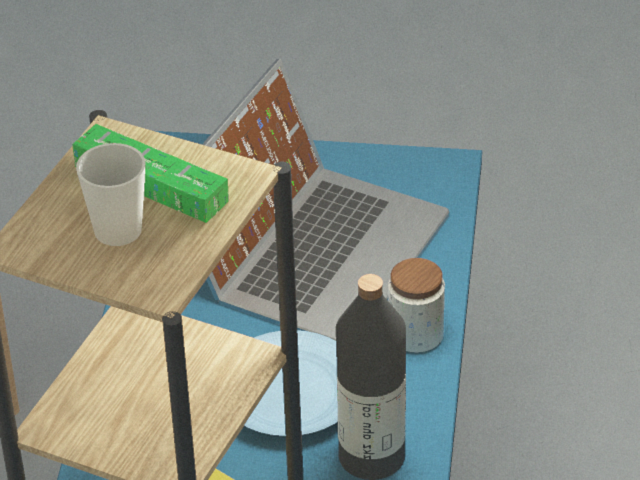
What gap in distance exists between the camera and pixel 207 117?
482.6cm

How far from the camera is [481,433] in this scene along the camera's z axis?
4109 mm

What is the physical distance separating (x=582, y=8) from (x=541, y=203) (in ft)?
2.295

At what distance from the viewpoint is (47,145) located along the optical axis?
476.6 cm

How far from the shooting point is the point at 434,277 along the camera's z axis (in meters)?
2.965

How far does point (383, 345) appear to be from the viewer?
2697 millimetres

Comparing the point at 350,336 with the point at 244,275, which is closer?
the point at 350,336

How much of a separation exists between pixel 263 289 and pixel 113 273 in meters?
0.813

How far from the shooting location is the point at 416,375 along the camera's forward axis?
2.991 meters

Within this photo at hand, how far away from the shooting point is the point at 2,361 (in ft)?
7.956

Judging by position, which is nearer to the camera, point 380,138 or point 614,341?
point 614,341

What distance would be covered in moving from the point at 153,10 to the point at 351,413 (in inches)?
98.46

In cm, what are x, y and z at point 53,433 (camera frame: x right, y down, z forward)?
(-30.7, 22.3, 252.4)

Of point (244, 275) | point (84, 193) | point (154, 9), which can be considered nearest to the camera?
point (84, 193)

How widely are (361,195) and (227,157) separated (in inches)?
32.56

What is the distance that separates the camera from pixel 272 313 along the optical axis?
10.074ft

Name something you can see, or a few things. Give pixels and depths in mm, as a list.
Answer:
- laptop [325, 218]: 3217 mm
- bottle [371, 384]: 2733 mm

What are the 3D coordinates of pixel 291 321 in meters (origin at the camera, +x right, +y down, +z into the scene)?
(-0.033, 0.096, 2.572)
